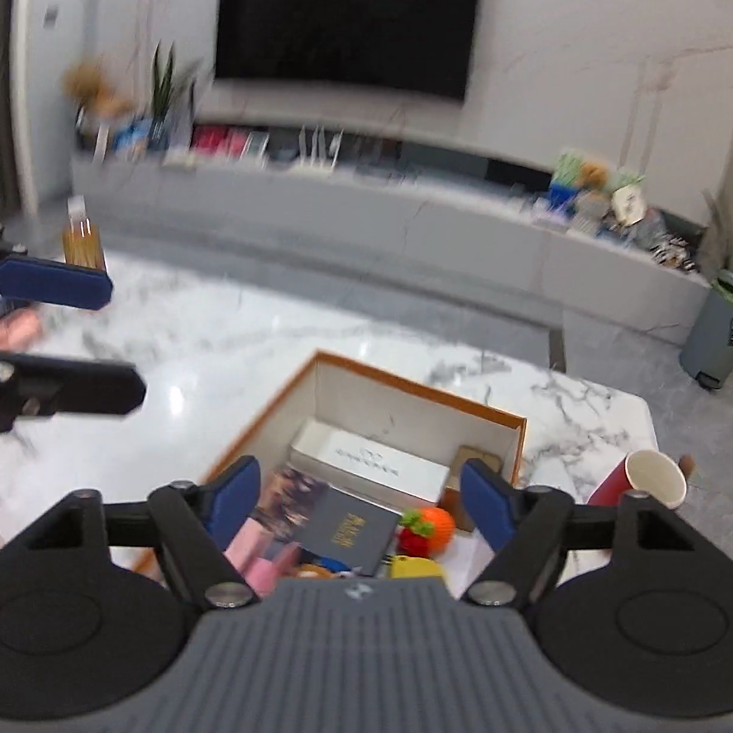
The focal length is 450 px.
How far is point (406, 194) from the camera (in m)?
1.542
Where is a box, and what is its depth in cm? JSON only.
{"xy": [513, 428], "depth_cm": 38.5}
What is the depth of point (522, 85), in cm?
135.8
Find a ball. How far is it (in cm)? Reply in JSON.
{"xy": [433, 530], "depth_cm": 36.6}
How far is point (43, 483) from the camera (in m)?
0.363
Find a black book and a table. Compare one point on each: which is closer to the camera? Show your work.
Black book: at (349, 530), depth ≈ 36.1 cm
Table: at (226, 345), depth ≈ 58.5 cm
Comparison: 36.1 < 58.5
Answer: black book
